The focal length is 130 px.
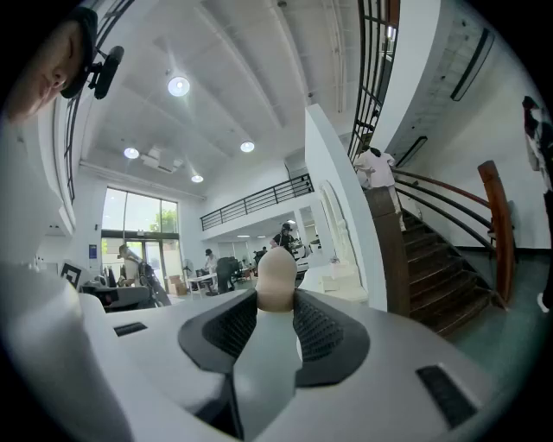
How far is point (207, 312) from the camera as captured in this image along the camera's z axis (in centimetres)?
6.2

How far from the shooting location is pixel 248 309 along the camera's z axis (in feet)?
0.297

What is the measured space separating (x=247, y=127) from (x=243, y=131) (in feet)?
0.916

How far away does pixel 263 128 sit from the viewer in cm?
473.9

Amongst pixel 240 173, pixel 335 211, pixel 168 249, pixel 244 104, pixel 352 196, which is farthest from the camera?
pixel 240 173

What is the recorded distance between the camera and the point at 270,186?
5.489 metres

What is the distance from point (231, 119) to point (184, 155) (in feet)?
8.655

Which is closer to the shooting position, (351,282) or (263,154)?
(351,282)

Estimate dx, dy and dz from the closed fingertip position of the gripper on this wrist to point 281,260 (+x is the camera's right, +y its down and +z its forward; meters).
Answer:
(0.011, -0.021, 0.002)

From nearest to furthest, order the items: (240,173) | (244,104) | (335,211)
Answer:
(335,211), (244,104), (240,173)

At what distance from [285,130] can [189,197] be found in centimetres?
591.2

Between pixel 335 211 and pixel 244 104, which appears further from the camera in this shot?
pixel 244 104

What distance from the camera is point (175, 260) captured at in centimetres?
478.3

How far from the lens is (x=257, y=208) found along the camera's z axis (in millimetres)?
5523

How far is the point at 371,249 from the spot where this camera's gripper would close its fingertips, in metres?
0.677

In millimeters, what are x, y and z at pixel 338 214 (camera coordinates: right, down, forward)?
(420, -60, 840)

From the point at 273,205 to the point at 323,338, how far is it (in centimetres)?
525.5

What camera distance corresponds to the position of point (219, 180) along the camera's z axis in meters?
6.514

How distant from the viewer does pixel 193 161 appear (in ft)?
16.741

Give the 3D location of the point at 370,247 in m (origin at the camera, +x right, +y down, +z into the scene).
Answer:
(0.474, 0.122, 0.574)

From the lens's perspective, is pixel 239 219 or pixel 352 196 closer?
pixel 352 196

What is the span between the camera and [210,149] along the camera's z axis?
4907 millimetres

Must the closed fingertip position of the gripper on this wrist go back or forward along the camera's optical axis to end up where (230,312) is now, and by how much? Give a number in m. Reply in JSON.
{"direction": "back", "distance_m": 0.037}

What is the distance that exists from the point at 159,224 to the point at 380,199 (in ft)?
22.957

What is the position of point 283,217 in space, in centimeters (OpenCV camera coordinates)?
(28.8, -25.3, 528.3)

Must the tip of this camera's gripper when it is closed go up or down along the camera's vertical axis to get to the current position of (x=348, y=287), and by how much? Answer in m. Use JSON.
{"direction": "down", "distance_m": 0.336}

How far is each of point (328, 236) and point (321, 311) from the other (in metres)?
2.664
